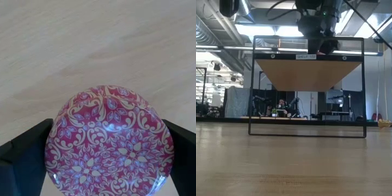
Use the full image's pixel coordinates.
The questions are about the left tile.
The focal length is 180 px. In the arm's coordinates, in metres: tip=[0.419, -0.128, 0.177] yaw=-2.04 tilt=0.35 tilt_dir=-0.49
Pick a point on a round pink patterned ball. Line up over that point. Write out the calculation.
Round pink patterned ball: pixel (108, 141)
Where the gripper would land: (108, 127)
Offset right in the picture ≈ -0.003 m
Offset up in the picture ≈ 0.000 m
Picture right, in the arm's axes = (cos(yaw), sin(yaw)) = (cos(-2.04), sin(-2.04)) = (-0.452, -0.892)
Picture up, in the arm's axes = (-sin(yaw), cos(yaw)) = (0.892, -0.452)
Move = offset right · picture right + offset up · picture up = -0.003 · (-0.452, -0.892) + 0.000 · (0.892, -0.452) = (0.001, 0.003) m
New position = tip + move = (0.419, -0.128) + (0.001, 0.003) = (0.420, -0.125) m
Distance to move = √(0.001² + 0.003²) = 0.003 m
Already lined up (within 0.02 m)? 0.003 < 0.02, so yes
